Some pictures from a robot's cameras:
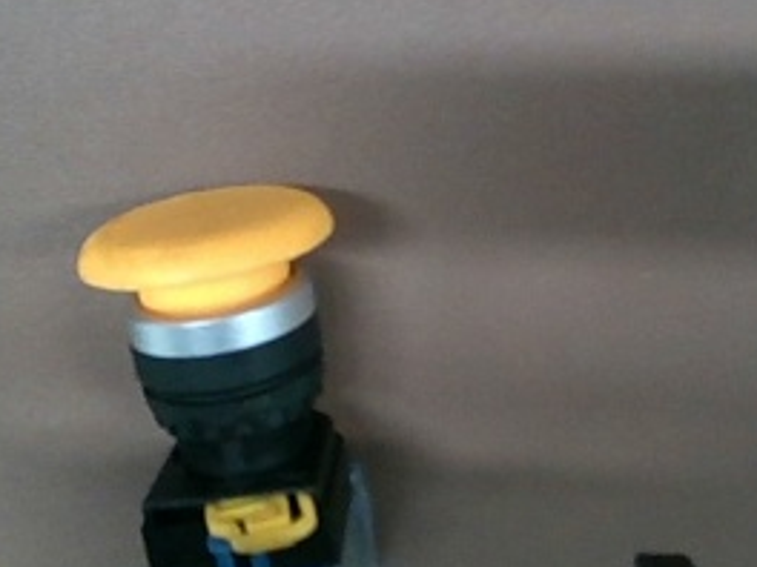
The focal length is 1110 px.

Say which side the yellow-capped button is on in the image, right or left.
Left
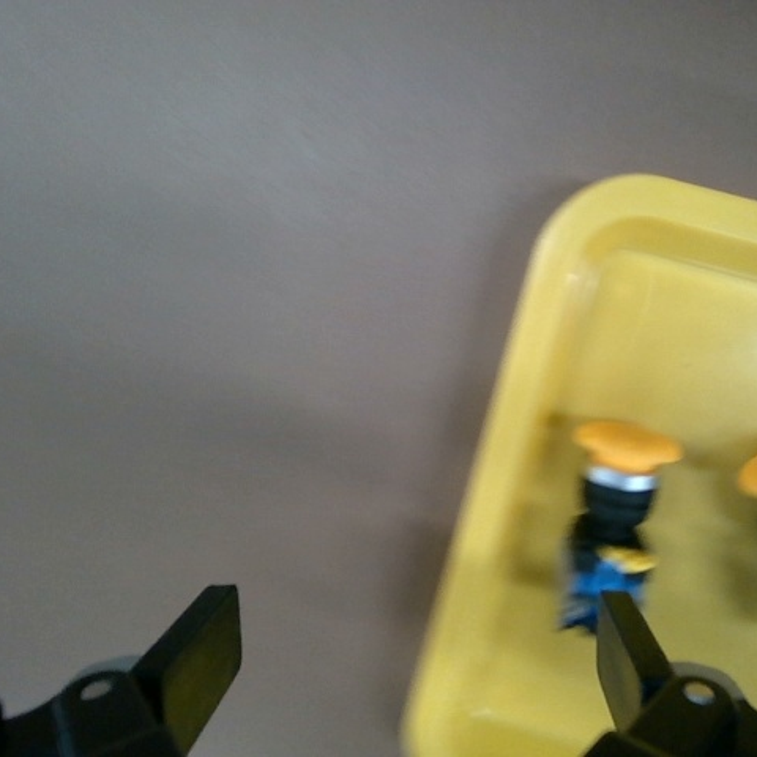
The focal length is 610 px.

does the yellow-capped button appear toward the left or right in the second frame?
Right
